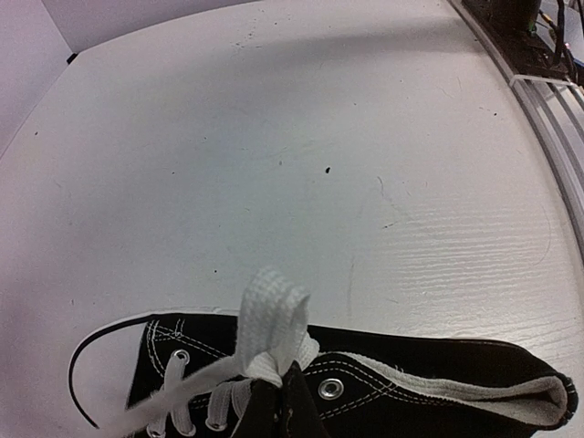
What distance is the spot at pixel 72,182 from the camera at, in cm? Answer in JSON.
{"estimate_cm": 27.1}
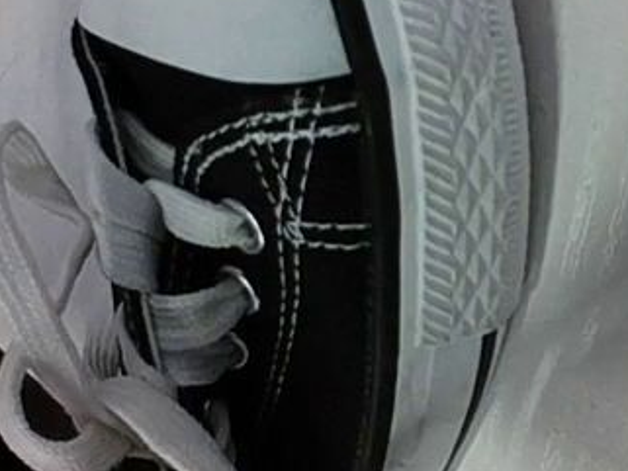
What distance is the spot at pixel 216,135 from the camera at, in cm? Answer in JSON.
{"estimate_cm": 9.1}
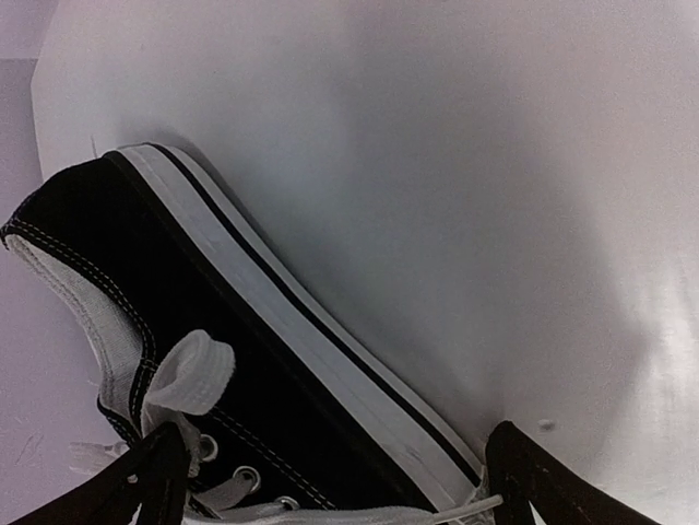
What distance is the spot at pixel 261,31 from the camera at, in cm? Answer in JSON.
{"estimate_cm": 10.5}
